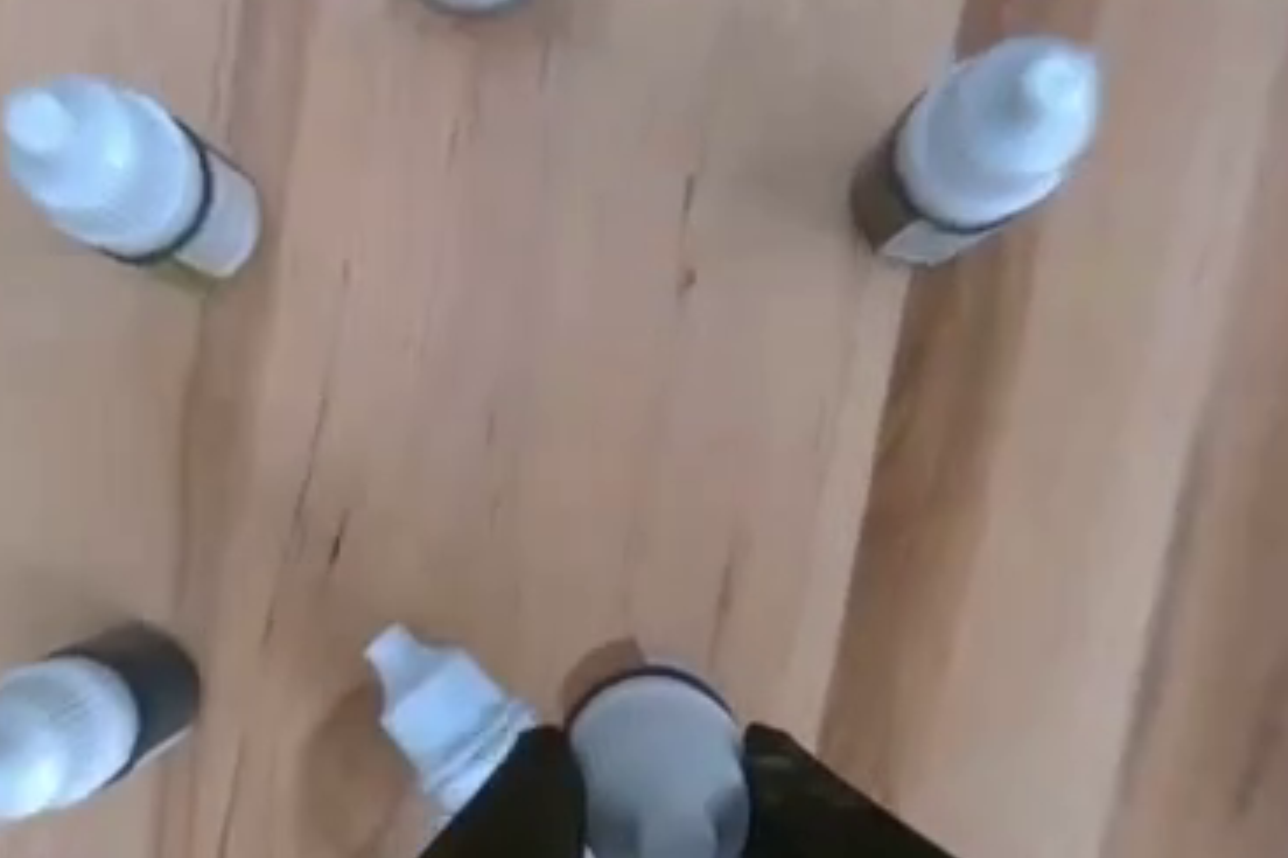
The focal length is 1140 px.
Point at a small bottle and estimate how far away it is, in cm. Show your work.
Location: (134, 187)
Opposite edges: (94, 247), (163, 109)
Span in pixels = sqrt((163 - 94)^2 + (247 - 109)^2) = 154 px
True span: about 1.7 cm
Distance from the camera = focal length * true span / span in pixels = 1140 * 1.7 / 154 = 12.6 cm
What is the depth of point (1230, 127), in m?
0.155
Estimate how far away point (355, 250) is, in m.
0.161
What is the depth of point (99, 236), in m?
0.130
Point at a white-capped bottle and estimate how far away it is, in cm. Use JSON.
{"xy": [453, 719], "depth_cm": 15.0}
